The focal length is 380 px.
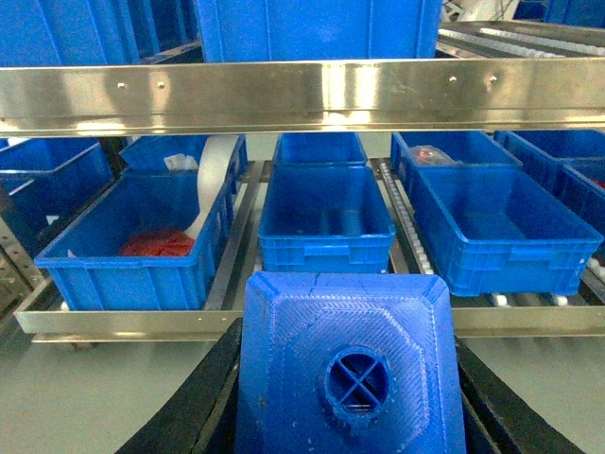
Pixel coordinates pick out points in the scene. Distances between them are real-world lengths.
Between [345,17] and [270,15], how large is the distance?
10.1 centimetres

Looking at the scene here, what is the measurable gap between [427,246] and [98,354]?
1130mm

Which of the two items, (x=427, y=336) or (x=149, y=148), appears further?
(x=149, y=148)

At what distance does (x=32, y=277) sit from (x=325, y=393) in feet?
4.049

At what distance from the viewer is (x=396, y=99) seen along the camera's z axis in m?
0.563

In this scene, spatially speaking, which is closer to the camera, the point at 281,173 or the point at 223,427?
the point at 223,427

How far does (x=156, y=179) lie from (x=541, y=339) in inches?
54.08

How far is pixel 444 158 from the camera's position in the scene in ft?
4.680

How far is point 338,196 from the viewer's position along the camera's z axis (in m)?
1.307

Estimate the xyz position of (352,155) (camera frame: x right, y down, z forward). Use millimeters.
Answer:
(178, -336, 1576)

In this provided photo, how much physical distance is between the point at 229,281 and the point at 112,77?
1.936 feet

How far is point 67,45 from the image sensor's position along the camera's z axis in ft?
1.827

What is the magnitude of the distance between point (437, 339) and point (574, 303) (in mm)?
1097

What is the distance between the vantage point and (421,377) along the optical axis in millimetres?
68

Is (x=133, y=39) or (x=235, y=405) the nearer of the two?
(x=235, y=405)

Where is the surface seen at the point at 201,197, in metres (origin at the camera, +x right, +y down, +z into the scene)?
(-0.350, -0.129, 1.248)

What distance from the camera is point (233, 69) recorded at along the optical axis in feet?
1.758

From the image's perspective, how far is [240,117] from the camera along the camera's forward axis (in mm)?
578

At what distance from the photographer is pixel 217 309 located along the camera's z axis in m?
0.923

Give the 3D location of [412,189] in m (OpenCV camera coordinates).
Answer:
(0.360, -0.164, 1.325)

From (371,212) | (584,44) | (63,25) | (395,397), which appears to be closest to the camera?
(395,397)

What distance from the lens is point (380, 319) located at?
0.232ft

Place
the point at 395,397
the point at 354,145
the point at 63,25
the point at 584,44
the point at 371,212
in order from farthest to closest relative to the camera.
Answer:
the point at 354,145 → the point at 371,212 → the point at 584,44 → the point at 63,25 → the point at 395,397
